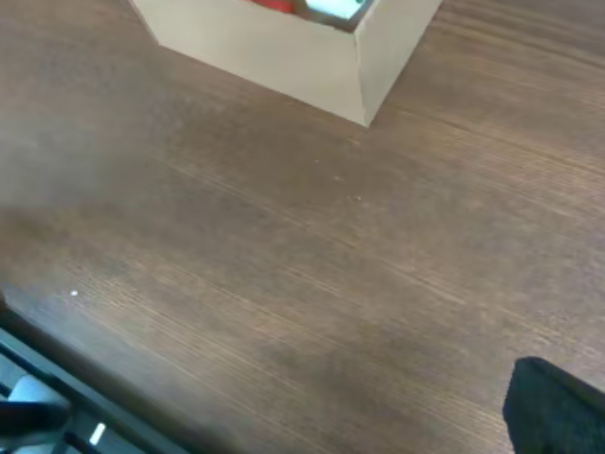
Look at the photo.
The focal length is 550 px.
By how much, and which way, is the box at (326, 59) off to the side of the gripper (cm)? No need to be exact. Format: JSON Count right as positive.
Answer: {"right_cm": 4}
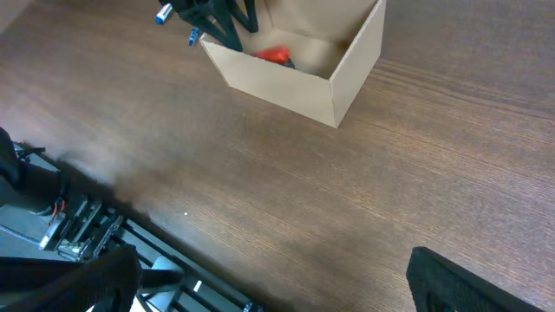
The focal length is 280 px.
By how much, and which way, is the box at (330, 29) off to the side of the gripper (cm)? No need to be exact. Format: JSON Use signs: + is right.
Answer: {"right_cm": 8}
